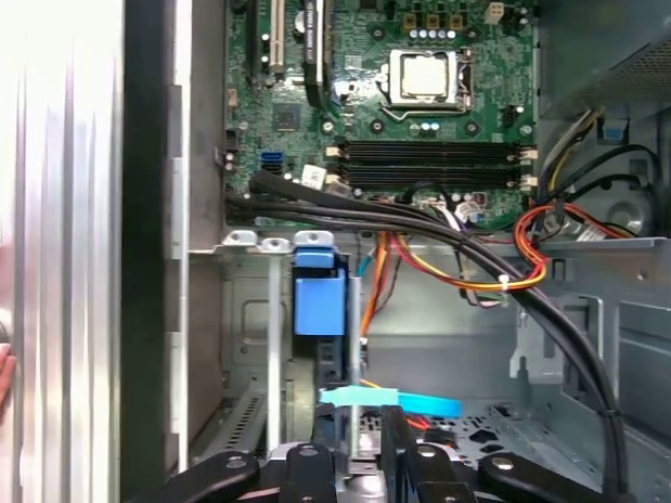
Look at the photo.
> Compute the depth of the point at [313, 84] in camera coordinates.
It's roughly 27.3 cm from the lens.
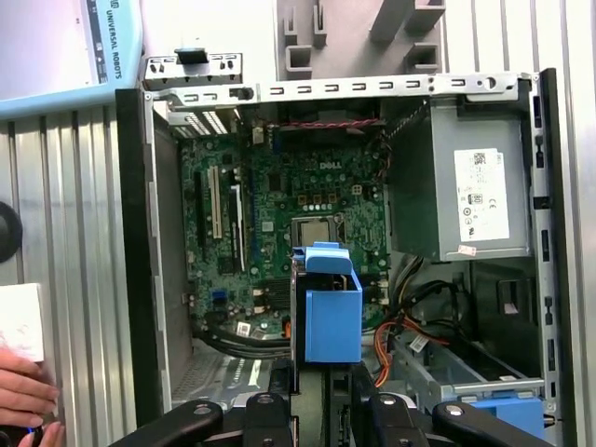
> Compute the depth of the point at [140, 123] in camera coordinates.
It's roughly 29.3 cm from the lens.
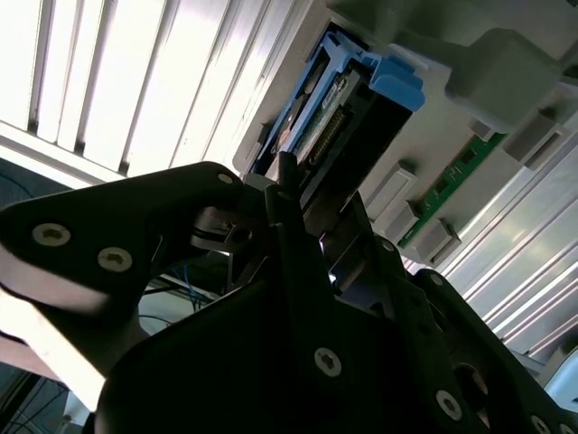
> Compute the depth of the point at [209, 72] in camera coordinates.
It's roughly 26.9 cm from the lens.
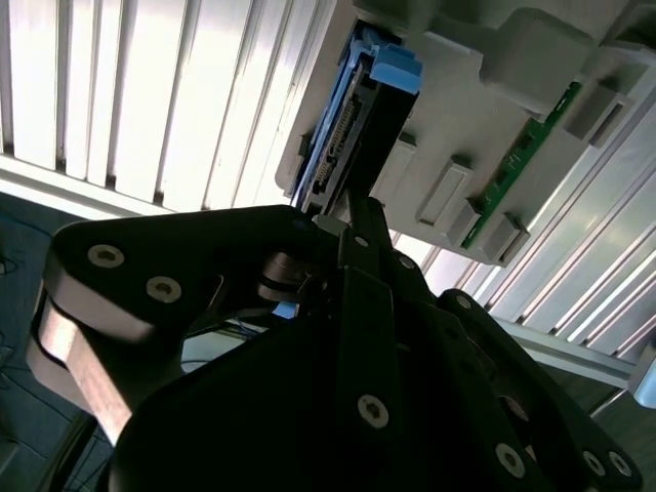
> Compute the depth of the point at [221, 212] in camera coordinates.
It's roughly 10.9 cm from the lens.
